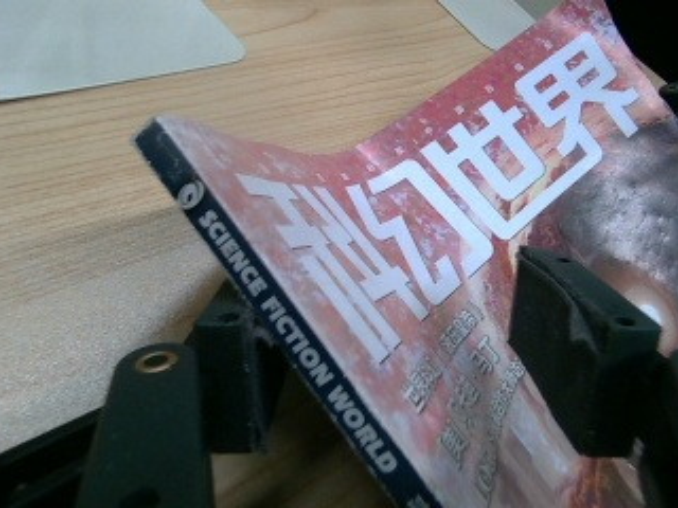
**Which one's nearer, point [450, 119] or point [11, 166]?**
point [11, 166]

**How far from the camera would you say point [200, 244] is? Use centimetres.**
11.9 cm

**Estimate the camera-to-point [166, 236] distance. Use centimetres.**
11.7 cm

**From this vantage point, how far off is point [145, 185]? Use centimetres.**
12.4 cm

